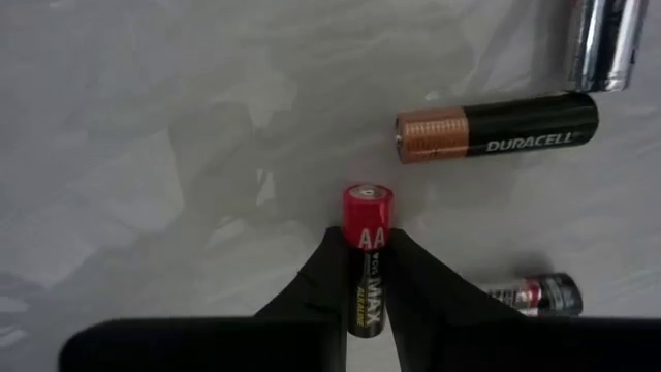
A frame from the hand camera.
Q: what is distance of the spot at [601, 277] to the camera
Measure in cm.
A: 11.1 centimetres.
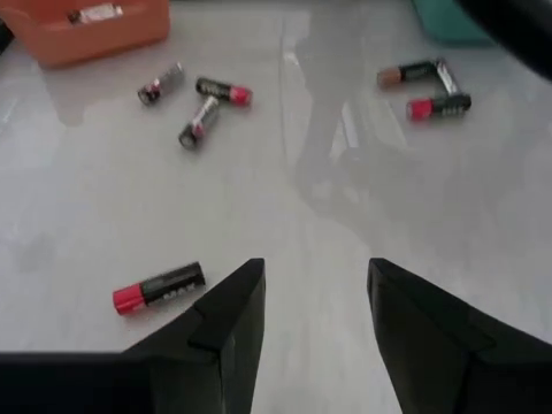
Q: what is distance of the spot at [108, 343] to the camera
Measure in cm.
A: 19.6 centimetres.
